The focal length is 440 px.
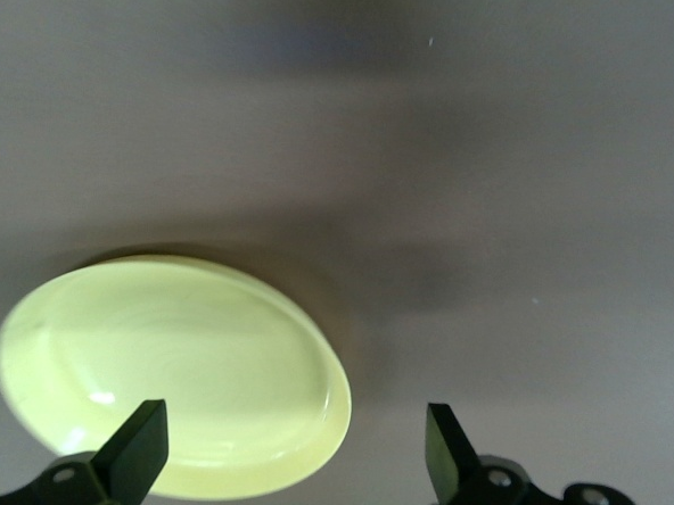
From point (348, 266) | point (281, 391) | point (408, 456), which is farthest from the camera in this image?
point (408, 456)

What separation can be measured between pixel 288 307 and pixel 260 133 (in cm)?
8.0

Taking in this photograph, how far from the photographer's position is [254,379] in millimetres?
248

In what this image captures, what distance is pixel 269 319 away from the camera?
223 millimetres

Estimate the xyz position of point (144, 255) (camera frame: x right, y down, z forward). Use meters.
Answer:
(-0.092, 0.001, 0.207)

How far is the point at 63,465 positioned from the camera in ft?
0.356

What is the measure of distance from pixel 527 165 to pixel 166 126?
0.151 meters

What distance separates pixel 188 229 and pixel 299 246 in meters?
0.053

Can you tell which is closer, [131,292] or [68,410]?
[131,292]

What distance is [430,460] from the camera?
0.140m

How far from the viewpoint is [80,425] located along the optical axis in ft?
0.861

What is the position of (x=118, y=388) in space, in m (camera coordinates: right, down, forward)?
(-0.128, 0.080, 0.254)

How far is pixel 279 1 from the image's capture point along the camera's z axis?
15.6 centimetres

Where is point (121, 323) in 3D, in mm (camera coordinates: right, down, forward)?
(-113, 37, 228)

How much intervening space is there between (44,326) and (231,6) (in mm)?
184

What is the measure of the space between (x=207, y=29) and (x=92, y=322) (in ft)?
0.521

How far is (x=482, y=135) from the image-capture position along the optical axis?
7.07 inches

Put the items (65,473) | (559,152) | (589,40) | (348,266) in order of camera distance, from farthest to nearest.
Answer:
(348,266), (559,152), (589,40), (65,473)

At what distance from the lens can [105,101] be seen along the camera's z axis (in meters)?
0.174

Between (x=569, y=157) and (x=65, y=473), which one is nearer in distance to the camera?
(x=65, y=473)

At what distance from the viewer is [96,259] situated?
21.5 cm

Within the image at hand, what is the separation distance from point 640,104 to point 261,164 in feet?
0.501

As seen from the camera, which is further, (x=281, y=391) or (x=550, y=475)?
(x=550, y=475)
